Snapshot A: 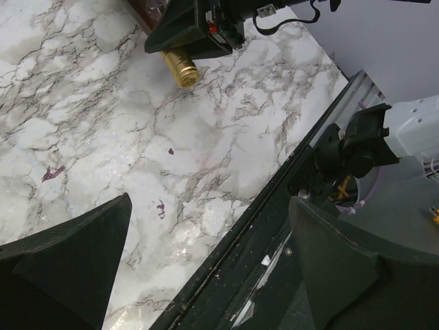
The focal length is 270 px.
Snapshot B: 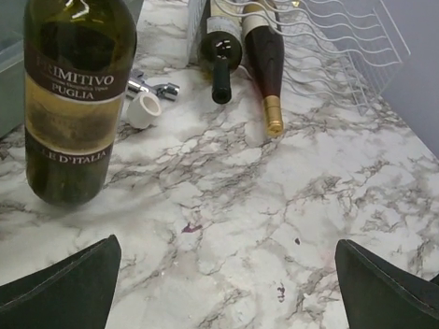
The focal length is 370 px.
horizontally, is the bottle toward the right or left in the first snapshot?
left

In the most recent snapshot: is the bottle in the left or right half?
left

